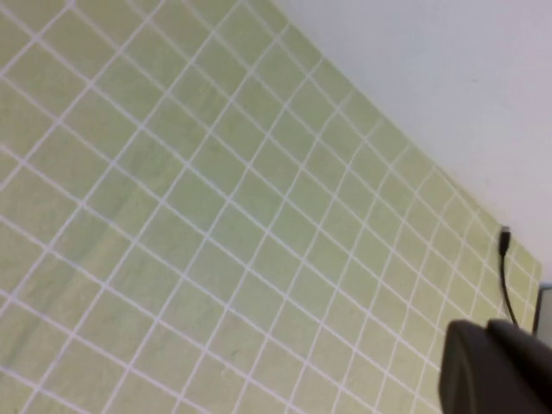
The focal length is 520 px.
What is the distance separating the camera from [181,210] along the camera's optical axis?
1.363 ft

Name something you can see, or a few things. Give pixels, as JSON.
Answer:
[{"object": "thin black cable", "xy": [504, 241]}]

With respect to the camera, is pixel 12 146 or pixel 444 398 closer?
pixel 444 398

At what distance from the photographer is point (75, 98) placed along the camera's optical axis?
380 mm

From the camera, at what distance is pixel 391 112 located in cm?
55.6

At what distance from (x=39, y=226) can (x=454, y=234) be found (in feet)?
1.472

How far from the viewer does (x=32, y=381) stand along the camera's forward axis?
1.105ft

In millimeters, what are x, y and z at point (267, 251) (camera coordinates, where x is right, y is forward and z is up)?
(-6, 458, -29)

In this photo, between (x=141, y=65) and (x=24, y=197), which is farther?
(x=141, y=65)

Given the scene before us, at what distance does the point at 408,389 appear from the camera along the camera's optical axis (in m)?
0.533

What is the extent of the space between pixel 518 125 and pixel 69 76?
40.7cm

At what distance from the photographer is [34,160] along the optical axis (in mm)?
358

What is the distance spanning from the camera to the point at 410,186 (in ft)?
1.896

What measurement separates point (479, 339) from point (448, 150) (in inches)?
19.92

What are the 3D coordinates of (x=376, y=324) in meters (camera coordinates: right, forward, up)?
(0.101, 0.521, -0.106)

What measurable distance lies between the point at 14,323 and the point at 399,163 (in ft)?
1.323

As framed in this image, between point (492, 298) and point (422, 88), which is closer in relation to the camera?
point (422, 88)

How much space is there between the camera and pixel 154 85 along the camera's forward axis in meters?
0.418
